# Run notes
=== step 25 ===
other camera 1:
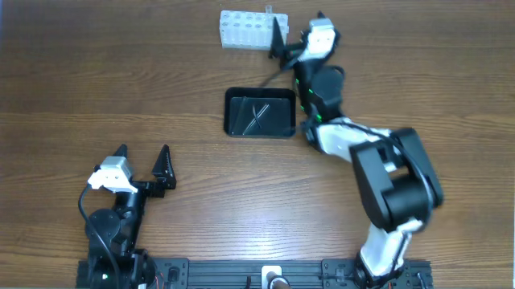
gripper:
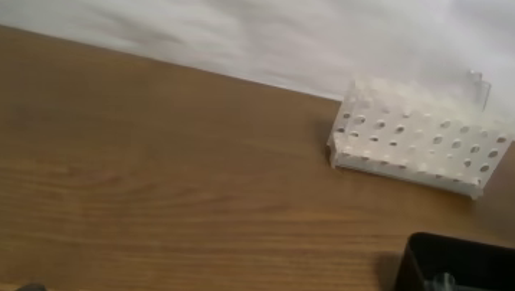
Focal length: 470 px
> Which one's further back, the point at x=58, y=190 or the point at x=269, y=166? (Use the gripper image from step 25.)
the point at x=269, y=166
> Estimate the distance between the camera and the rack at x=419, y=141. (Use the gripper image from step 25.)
approximately 19.6 inches
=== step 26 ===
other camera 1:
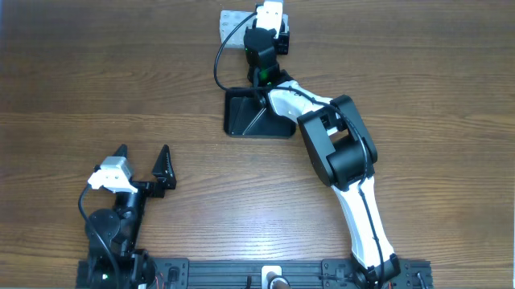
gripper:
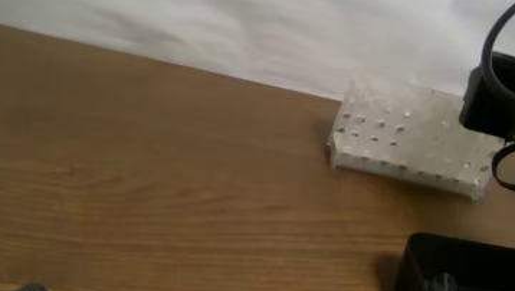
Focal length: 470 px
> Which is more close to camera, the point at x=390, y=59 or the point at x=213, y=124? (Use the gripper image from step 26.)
the point at x=213, y=124
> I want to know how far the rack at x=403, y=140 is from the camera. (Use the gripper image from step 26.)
approximately 19.6 inches
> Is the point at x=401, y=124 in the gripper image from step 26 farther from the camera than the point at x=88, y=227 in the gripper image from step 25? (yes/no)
yes
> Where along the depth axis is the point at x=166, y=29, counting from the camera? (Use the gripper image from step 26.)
approximately 24.0 inches
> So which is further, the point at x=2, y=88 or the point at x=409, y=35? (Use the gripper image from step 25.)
the point at x=409, y=35
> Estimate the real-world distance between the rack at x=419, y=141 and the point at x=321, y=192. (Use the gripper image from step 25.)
approximately 5.0 inches
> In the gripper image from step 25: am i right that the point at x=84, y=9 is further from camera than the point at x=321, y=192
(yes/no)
yes
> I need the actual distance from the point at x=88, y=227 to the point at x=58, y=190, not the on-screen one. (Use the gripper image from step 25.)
approximately 1.9 inches
